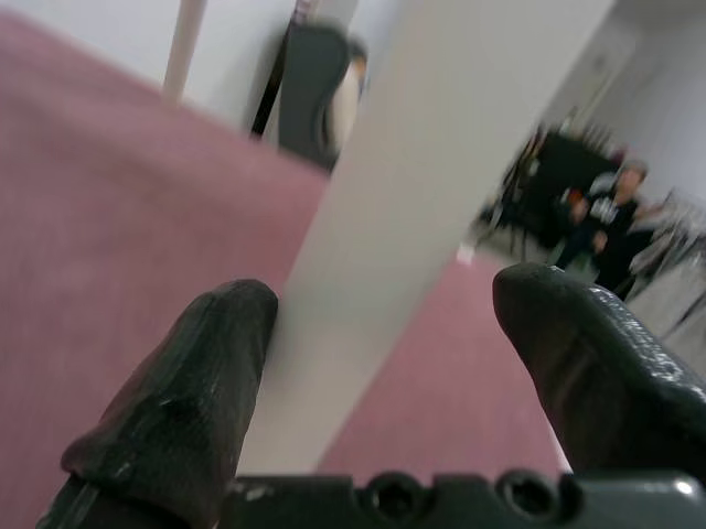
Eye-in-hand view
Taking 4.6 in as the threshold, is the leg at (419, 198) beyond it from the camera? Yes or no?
No
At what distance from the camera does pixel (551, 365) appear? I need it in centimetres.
8.1 cm
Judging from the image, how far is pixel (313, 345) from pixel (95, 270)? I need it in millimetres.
248 mm
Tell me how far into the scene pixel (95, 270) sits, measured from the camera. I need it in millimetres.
288 mm
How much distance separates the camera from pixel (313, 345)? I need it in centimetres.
9.8 cm
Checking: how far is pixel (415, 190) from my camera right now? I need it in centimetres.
8.3 cm
